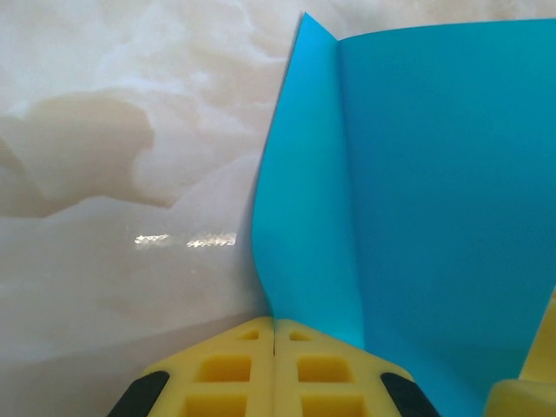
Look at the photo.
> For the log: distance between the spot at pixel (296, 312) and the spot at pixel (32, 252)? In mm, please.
The actual distance between the spot at pixel (296, 312) and the spot at pixel (32, 252) is close to 67mm.
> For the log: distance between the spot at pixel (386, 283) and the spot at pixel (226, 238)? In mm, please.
The actual distance between the spot at pixel (386, 283) and the spot at pixel (226, 238) is close to 49mm.
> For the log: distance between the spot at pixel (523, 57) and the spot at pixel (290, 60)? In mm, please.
The actual distance between the spot at pixel (523, 57) and the spot at pixel (290, 60) is close to 60mm.
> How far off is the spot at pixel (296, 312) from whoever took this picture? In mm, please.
Looking through the camera, the spot at pixel (296, 312) is about 99mm away.
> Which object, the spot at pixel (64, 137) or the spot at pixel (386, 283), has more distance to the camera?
Looking at the spot at pixel (64, 137) and the spot at pixel (386, 283), the one further back is the spot at pixel (386, 283).
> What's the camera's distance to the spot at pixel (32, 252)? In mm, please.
The spot at pixel (32, 252) is at a depth of 70mm.
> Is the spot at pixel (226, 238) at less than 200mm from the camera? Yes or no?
Yes
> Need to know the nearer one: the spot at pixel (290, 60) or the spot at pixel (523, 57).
Between the spot at pixel (290, 60) and the spot at pixel (523, 57), the one more in the foreground is the spot at pixel (523, 57).
